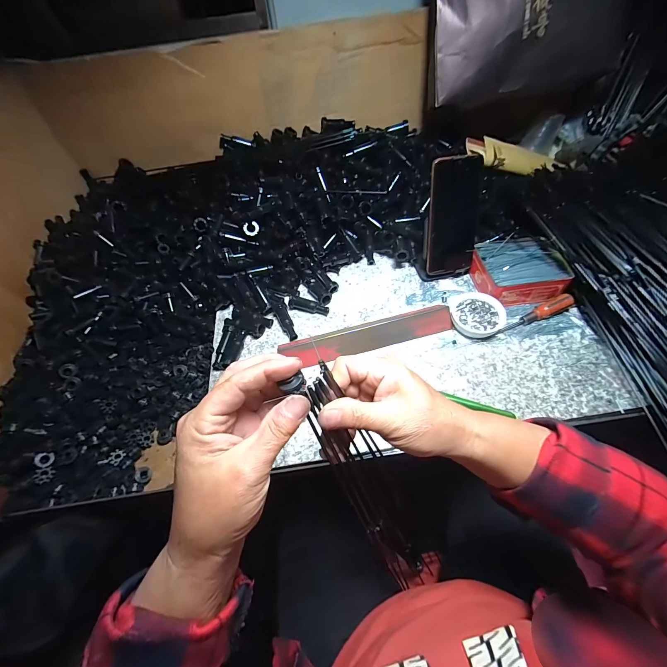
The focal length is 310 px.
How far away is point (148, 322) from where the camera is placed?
48.2cm

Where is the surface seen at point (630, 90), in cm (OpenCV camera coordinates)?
(54.2, -44.4, 56.5)

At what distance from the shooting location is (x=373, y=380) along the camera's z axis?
239 mm

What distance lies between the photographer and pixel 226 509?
0.568ft

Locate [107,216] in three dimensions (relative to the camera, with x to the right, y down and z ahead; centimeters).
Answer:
(-40.2, -20.9, 55.1)

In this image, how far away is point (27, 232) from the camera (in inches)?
20.22

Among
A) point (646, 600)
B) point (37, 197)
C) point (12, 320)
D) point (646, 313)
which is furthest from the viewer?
point (37, 197)

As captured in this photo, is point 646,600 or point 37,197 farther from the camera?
point 37,197

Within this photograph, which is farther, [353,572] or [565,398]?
[353,572]

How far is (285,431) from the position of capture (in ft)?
0.643

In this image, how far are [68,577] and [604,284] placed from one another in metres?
0.777

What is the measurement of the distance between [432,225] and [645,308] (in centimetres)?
29.0

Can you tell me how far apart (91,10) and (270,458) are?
2.809ft

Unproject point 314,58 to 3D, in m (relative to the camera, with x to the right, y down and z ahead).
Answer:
(-0.034, -0.484, 0.544)

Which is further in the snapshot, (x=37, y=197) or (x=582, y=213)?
(x=37, y=197)

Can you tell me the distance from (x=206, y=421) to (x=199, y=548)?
68 millimetres

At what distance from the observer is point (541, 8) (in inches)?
17.79

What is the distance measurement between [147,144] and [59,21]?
0.234 m

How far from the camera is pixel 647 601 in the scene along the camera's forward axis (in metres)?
0.226

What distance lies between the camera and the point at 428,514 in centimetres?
54.9

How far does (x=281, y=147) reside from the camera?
0.592 m

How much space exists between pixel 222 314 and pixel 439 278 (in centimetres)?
37.9

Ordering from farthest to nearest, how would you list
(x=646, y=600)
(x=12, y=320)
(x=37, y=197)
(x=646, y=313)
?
1. (x=37, y=197)
2. (x=12, y=320)
3. (x=646, y=313)
4. (x=646, y=600)
